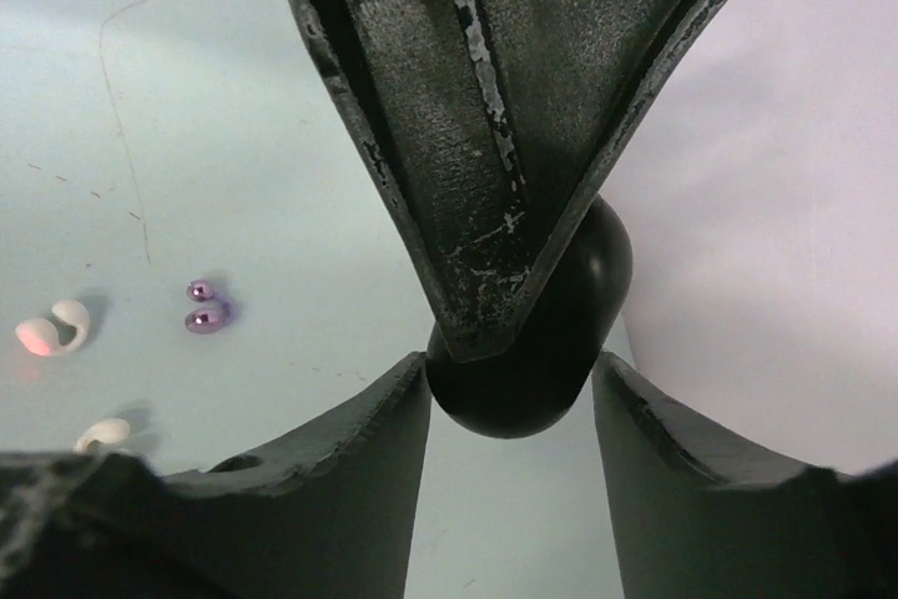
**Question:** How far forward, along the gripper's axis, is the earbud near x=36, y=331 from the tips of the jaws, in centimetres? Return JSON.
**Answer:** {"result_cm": 6.2}

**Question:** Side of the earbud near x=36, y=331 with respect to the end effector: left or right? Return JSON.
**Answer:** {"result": "left"}

